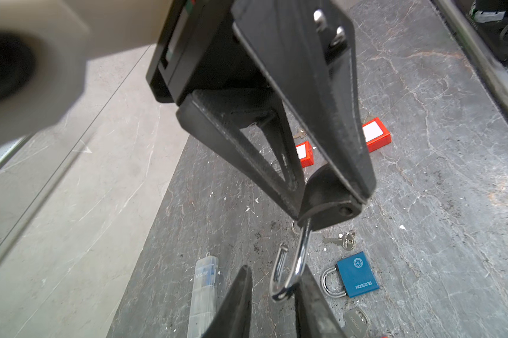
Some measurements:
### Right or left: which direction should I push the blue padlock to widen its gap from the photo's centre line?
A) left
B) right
B

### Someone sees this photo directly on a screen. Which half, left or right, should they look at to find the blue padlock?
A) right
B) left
A

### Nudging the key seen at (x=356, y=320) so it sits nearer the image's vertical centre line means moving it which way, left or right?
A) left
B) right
A

